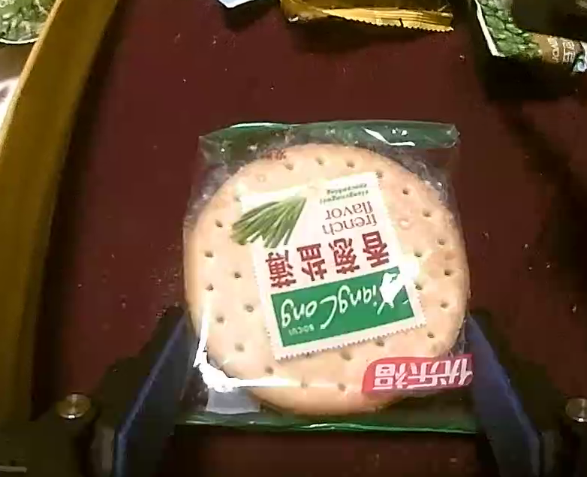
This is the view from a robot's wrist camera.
Is the round cracker packet at 327,275 more distant from the camera than 1.8 inches? yes
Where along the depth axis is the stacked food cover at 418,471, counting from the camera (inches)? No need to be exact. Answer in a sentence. This photo doesn't show any stacked food cover.
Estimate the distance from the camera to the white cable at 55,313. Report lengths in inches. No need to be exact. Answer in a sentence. I can't tell, because I don't see any white cable.
